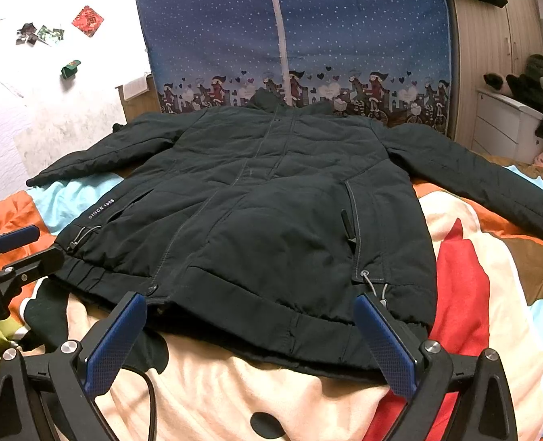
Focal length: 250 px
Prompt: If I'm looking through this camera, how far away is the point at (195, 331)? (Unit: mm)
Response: It's about 193 millimeters away.

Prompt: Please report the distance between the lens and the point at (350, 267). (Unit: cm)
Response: Roughly 24.0 centimeters from the viewpoint.

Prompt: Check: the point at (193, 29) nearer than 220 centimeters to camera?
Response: Yes.

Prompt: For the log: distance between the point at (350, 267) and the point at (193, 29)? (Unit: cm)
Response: About 125.8 centimeters apart.

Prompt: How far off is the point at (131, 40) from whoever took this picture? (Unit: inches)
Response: Maybe 68.2 inches.

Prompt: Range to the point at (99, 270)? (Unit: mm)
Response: The point at (99, 270) sits about 243 millimeters away.

